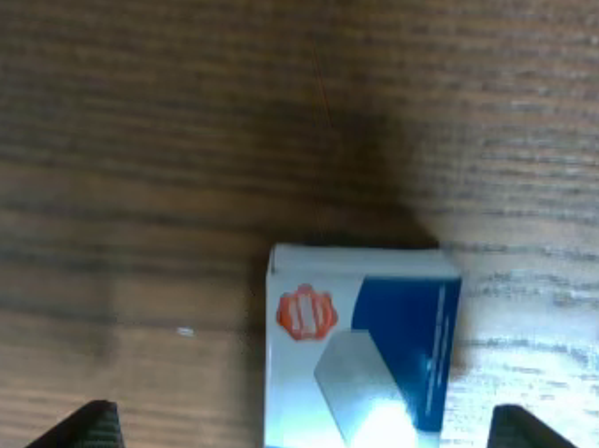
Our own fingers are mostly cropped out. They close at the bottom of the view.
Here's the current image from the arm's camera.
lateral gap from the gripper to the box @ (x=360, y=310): right 0.8 cm
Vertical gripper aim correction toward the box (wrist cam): up
